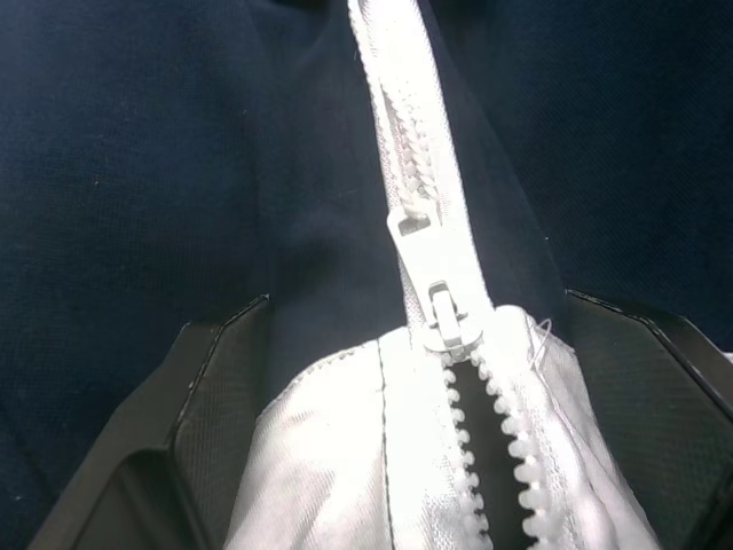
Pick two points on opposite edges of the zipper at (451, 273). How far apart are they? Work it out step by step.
Real size ~ 1.7 cm
Edge pixels: (403, 286), (479, 266)
Size in the image = sqrt((479 - 403)**2 + (286 - 266)**2) = 79 px
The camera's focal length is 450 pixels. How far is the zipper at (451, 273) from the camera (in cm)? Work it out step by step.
Depth = focal length * real size / size in the image = 450 * 1.7 / 79 = 9.7 cm
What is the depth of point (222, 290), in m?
0.098
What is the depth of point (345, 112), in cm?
10.9
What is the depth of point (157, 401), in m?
0.063
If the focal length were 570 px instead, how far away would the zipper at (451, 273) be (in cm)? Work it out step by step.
Depth = focal length * real size / size in the image = 570 * 1.7 / 79 = 12.3 cm
